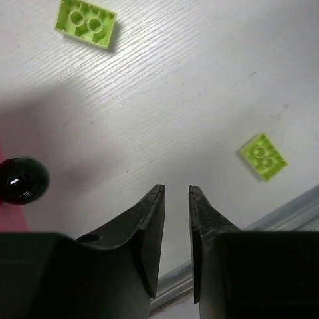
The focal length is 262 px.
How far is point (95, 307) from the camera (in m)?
0.048
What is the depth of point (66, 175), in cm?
27.8
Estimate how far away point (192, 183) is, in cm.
29.7
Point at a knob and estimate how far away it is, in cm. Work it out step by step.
Pixel: (21, 180)
Edge pixels: (20, 157), (20, 204)
Size in the image = 204 - 157 = 47 px
True size: about 2.9 cm
Distance from the camera = focal length * true size / size in the image = 262 * 2.9 / 47 = 16.2 cm
